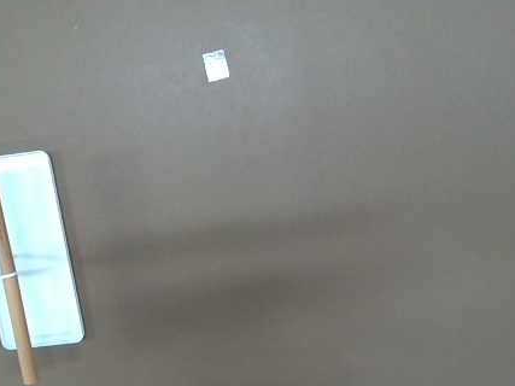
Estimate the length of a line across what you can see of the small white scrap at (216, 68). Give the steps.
True size ≈ 3.2 cm
Opposite edges: (212, 52), (219, 80)
Size in the image = √((219 - 212)² + (80 - 52)²) = 29 px
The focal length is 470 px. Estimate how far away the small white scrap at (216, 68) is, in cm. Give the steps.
Distance from the camera = focal length × true size / size in the image = 470 × 3.2 / 29 = 51.9 cm
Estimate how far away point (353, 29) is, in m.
0.516
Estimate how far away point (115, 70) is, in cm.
53.4
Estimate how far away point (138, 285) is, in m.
0.581
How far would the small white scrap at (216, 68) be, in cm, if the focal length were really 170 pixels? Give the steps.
Distance from the camera = focal length × true size / size in the image = 170 × 3.2 / 29 = 18.8 cm
